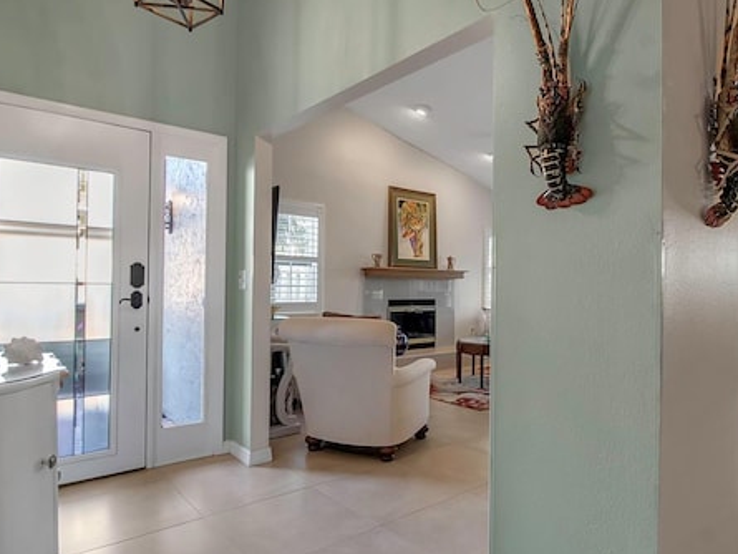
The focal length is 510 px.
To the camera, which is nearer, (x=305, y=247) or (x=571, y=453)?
(x=571, y=453)

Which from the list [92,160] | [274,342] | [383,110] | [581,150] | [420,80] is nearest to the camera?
[581,150]

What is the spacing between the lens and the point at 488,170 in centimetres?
752

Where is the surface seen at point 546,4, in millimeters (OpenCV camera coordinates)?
(583, -890, 1673)

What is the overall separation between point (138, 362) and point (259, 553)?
1568mm

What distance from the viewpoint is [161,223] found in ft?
11.2

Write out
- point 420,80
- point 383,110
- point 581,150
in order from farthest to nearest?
point 383,110
point 420,80
point 581,150

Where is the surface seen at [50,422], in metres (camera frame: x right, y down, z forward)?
(-1.11, 0.51, 1.86)

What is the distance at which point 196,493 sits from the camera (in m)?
2.95

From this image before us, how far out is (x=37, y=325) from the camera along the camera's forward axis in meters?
3.01

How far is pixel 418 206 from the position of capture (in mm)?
7159

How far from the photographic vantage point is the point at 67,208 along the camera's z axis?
3107mm

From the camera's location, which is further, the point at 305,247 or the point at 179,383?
the point at 305,247

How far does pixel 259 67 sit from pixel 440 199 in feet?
14.3

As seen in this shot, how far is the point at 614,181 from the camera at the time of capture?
1476 millimetres

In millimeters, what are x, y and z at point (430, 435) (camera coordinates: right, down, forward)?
(494, 1257, 4024)

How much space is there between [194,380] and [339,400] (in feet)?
3.23

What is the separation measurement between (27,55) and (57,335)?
5.14ft

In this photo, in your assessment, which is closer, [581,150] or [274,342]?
[581,150]

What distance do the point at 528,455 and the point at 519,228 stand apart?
2.51 ft

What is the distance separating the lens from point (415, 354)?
22.7 ft

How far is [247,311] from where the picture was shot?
3489 millimetres

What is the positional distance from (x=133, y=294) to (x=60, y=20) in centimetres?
161
